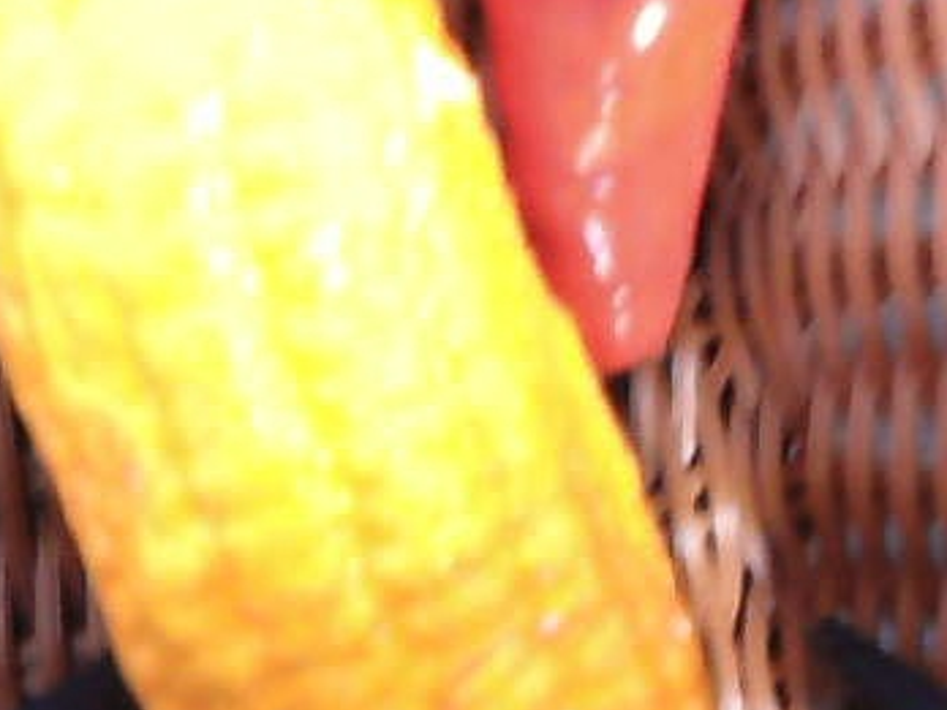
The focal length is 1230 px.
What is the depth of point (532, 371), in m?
0.094
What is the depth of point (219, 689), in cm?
9.1
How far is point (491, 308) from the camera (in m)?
0.092
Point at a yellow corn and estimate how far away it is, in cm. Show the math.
Position in the image: (303, 382)
Edges: (97, 585), (595, 380)
Apparent size = √((595 − 97)² + (585 − 380)²) = 539 px
Actual size ≈ 4.2 cm
Depth = focal length × actual size / apparent size = 1230 × 4.2 / 539 = 9.6 cm
